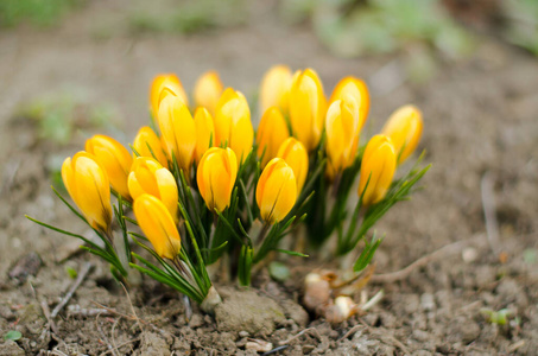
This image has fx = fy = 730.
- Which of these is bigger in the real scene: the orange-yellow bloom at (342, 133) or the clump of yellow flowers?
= clump of yellow flowers
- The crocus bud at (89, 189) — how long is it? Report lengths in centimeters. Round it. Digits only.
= 3
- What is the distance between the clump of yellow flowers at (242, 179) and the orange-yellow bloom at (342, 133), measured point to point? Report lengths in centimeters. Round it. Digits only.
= 5
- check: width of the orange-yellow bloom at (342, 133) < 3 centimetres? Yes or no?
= yes
